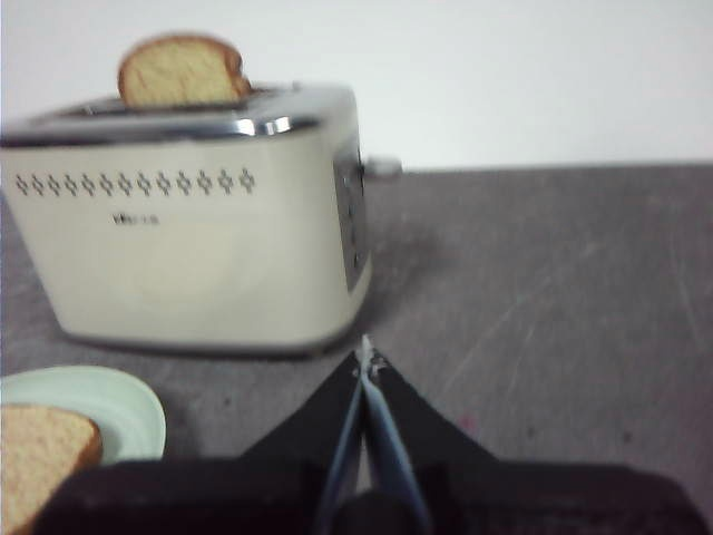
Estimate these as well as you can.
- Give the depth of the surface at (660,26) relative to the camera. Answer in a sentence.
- The depth of the surface at (660,26) is 64.3 centimetres.
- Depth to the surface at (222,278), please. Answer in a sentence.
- The surface at (222,278) appears at a camera distance of 33.7 centimetres.
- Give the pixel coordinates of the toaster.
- (188,234)
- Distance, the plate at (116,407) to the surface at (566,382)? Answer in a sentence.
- In the real scene, the plate at (116,407) and the surface at (566,382) are separated by 29.5 centimetres, point to point.
